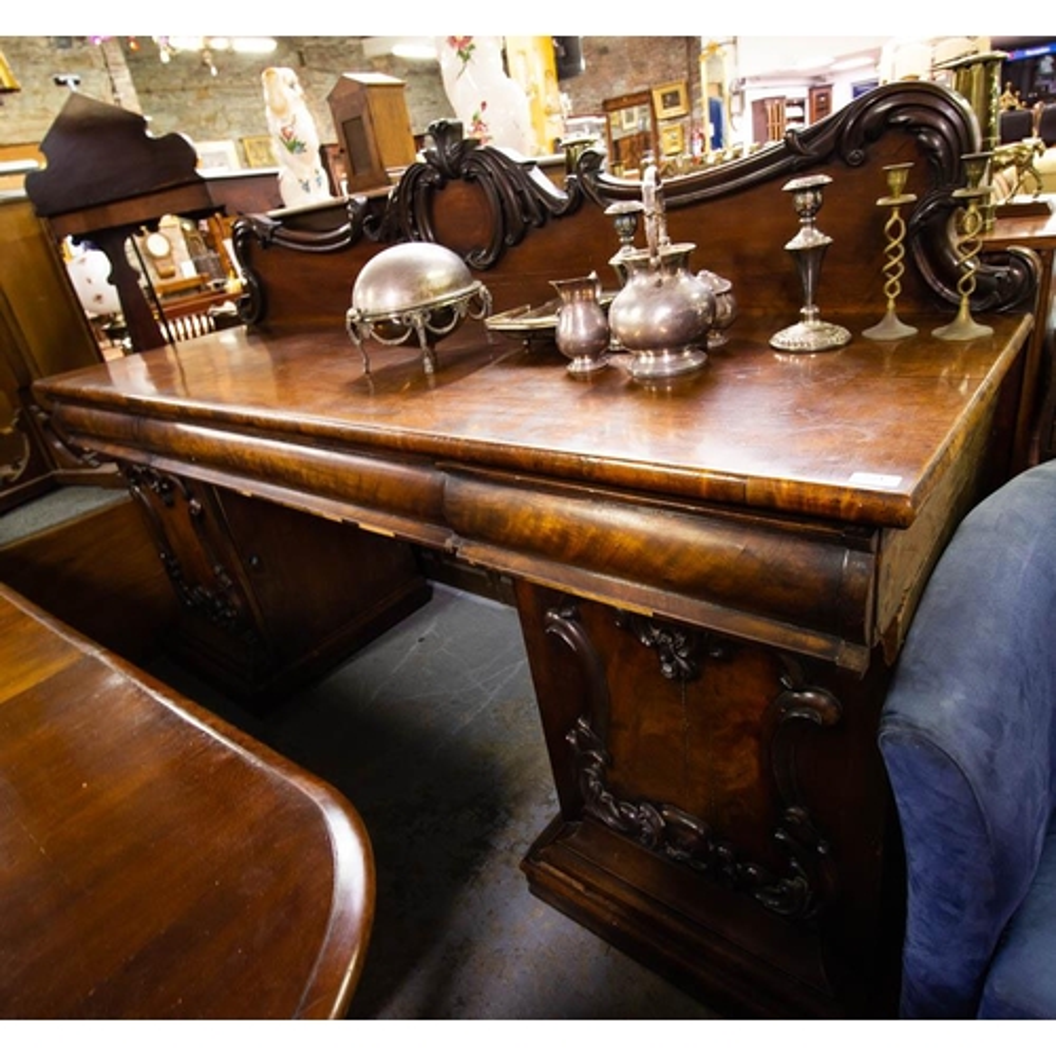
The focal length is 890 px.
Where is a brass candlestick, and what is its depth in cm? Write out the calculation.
Pixel: (968, 250)
Edges: (962, 338), (976, 155)
Apparent size = √((976 - 962)² + (338 - 155)²) = 184 px
True size ≈ 27.2 cm
Distance = focal length · true size / apparent size = 890 · 27.2 / 184 = 131.6 cm
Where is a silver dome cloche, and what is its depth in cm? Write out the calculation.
Pixel: (415, 298)
Edges: (347, 317), (480, 281)
Apparent size = √((480 - 347)² + (317 - 281)²) = 138 px
True size ≈ 26.2 cm
Distance = focal length · true size / apparent size = 890 · 26.2 / 138 = 169.0 cm
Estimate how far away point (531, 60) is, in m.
2.437
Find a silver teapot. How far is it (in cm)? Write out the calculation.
Pixel: (660, 298)
Edges: (649, 165), (668, 376)
Apparent size = √((668 - 649)² + (376 - 165)²) = 212 px
True size ≈ 32.4 cm
Distance = focal length · true size / apparent size = 890 · 32.4 / 212 = 136.0 cm
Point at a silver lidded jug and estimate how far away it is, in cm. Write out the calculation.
Pixel: (581, 324)
Edges: (577, 279), (588, 372)
Apparent size = √((588 - 577)² + (372 - 279)²) = 94 px
True size ≈ 15.6 cm
Distance = focal length · true size / apparent size = 890 · 15.6 / 94 = 147.7 cm
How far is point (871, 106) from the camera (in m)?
1.386
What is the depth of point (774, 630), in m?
1.093
